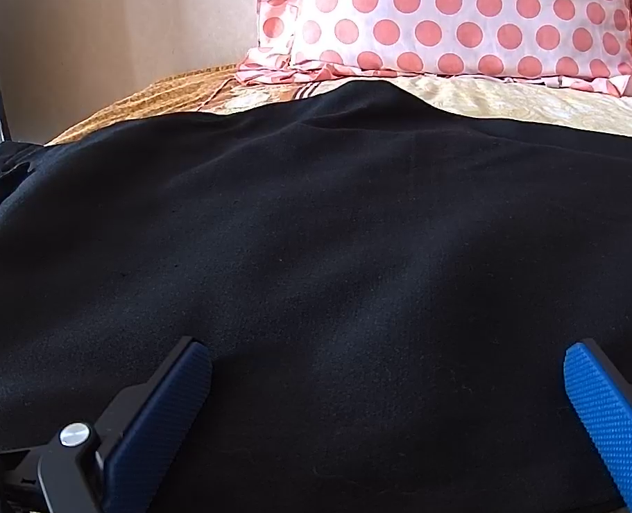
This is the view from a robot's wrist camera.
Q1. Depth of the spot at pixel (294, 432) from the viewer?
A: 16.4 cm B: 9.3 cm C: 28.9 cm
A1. B

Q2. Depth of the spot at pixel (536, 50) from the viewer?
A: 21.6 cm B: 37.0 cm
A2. B

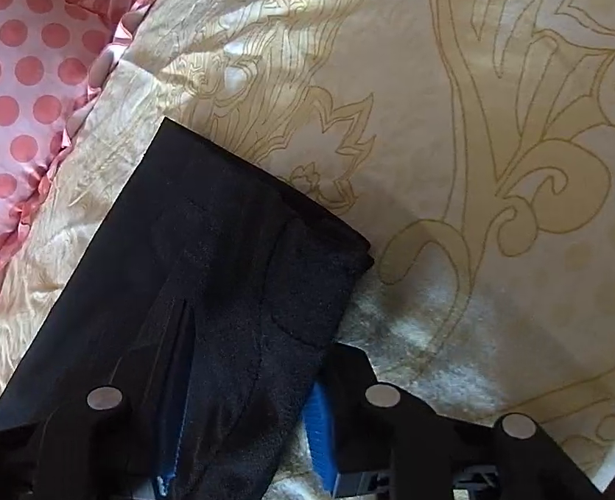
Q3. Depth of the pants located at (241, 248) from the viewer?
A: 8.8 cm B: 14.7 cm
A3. B

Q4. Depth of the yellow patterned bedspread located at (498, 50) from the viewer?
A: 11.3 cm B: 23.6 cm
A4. A

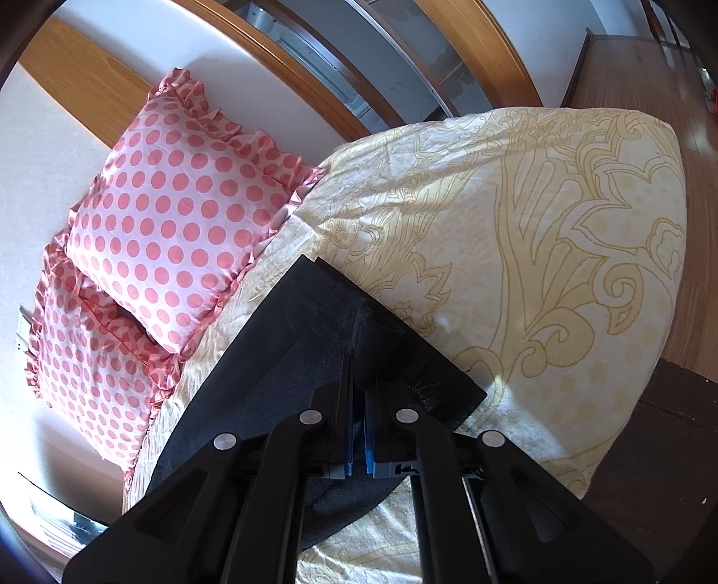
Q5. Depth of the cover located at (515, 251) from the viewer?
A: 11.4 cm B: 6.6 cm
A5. A

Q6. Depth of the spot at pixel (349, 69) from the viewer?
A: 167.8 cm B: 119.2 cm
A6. A

